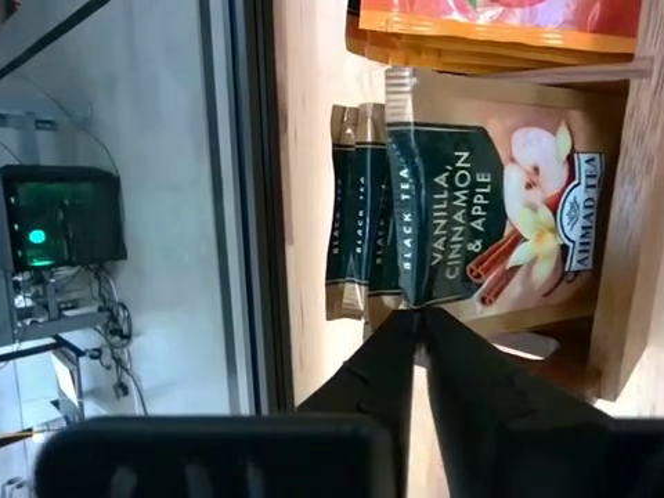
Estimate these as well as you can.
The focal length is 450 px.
Q1. camera to the pale sachet at (501, 208) distance pls
No need to be exact.
A1. 4in.

Q2. What distance separates the surface at (280, 284) from the camera?
Options: 11in | 17in
A2. 11in

Q3. dist the surface at (251, 423) to the surface at (280, 284)?
Options: 18in | 9in | 36in | 71in
A3. 9in

Q4. i need the depth for the surface at (191, 100)
Options: 120in | 75in
A4. 75in

Q5. Estimate the distance that separates the pale sachet at (501, 208) and the surface at (504, 316). No need to be exact.
A5. 1in.

